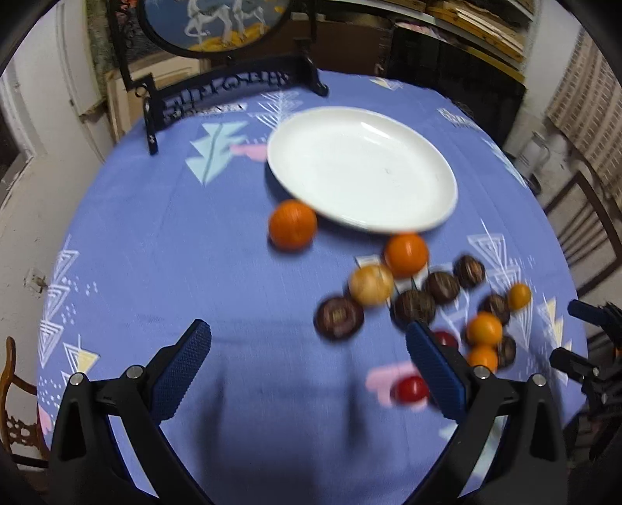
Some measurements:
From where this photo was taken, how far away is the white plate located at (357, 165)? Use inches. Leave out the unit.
12.0

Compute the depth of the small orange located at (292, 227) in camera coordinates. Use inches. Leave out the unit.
8.3

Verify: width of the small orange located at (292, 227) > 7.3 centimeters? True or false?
False

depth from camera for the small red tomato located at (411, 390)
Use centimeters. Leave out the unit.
15.4

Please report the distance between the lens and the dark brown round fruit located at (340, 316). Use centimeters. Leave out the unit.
18.9

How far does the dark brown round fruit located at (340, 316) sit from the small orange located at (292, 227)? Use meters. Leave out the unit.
0.088

